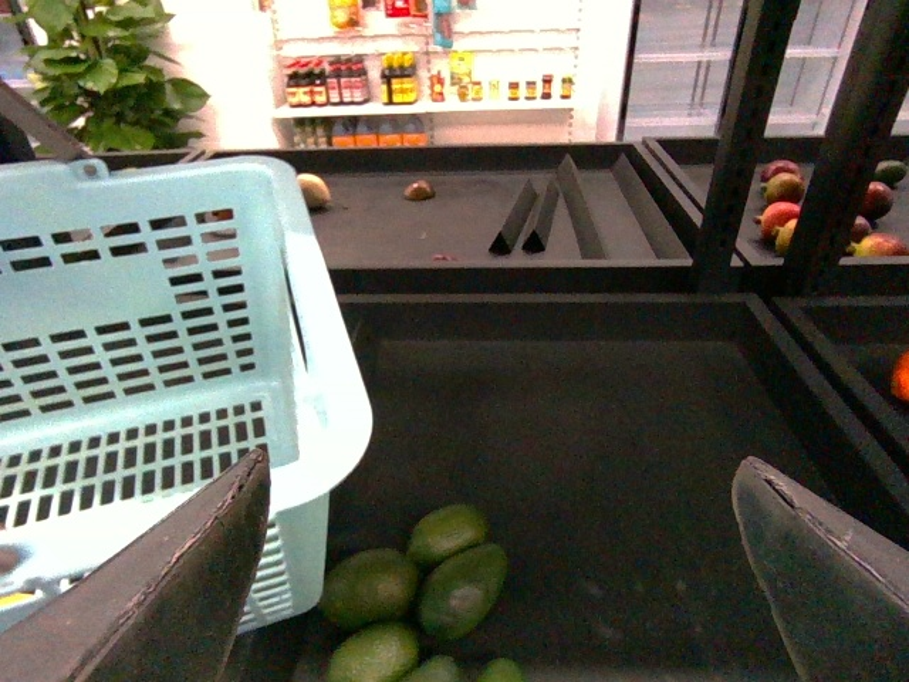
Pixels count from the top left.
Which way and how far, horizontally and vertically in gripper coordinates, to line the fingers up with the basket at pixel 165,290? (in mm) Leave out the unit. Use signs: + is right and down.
[-220, 99]

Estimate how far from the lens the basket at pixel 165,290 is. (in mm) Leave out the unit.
409

